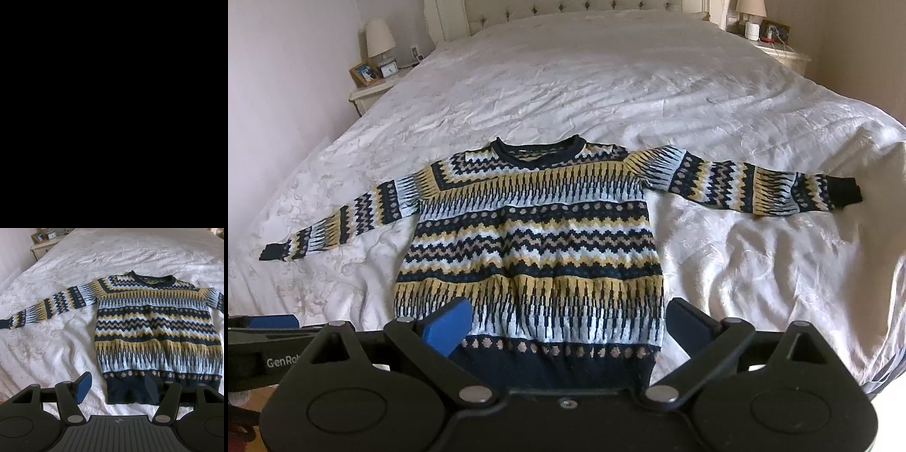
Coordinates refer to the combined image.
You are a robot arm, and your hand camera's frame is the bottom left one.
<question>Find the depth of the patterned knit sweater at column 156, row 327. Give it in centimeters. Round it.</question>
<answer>approx. 40cm</answer>
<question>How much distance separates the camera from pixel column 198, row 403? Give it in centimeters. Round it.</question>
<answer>approx. 6cm</answer>
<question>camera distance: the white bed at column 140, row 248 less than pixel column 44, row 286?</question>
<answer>no</answer>
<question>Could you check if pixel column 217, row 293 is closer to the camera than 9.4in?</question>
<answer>no</answer>
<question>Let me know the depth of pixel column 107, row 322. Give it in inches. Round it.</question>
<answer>approx. 17in</answer>
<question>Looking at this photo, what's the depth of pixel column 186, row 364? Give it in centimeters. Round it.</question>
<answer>approx. 33cm</answer>
